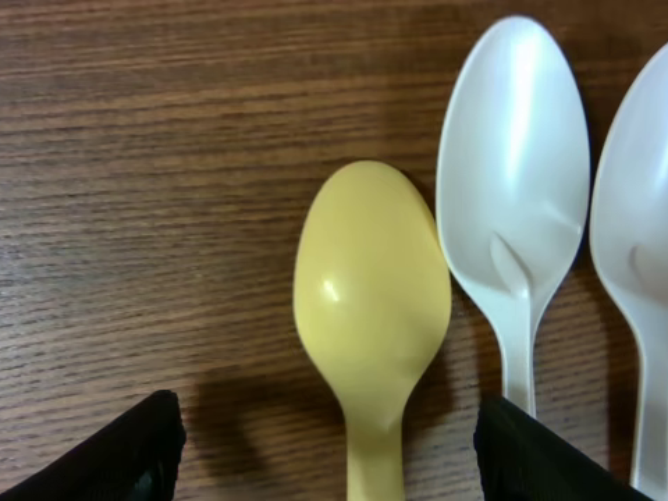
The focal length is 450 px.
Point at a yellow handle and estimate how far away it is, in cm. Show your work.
Pixel: (375, 444)
Edge pixels: (348, 460), (401, 460)
Size in the image = 401 - 348 = 53 px
Actual size ≈ 1.2 cm
Distance from the camera = focal length · actual size / size in the image = 450 · 1.2 / 53 = 10.2 cm
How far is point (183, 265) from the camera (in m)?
0.102
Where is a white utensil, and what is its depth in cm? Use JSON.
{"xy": [514, 155], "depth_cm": 9.5}
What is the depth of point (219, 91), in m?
0.103
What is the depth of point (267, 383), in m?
0.104
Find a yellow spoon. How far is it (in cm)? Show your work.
Pixel: (370, 287)
Edge pixels: (299, 331), (444, 331)
Size in the image = 444 - 299 = 145 px
Actual size ≈ 3.1 cm
Distance from the camera = focal length · actual size / size in the image = 450 · 3.1 / 145 = 9.6 cm
